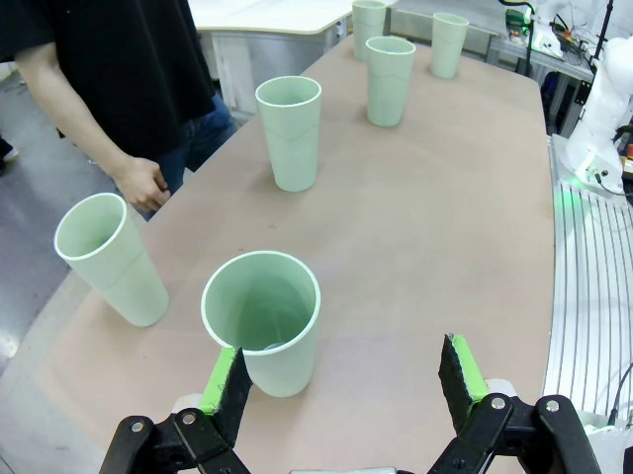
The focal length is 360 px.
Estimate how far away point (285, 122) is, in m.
0.445
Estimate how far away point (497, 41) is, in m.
1.590
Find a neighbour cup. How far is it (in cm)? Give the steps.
Position in the image: (300, 165)
Endpoints: (265, 133), (318, 133)
Size in the image = 318 − 265 = 53 px
Actual size ≈ 7.5 cm
Distance from the camera = focal length × actual size / size in the image = 360 × 7.5 / 53 = 50.9 cm
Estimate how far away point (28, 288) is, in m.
1.514
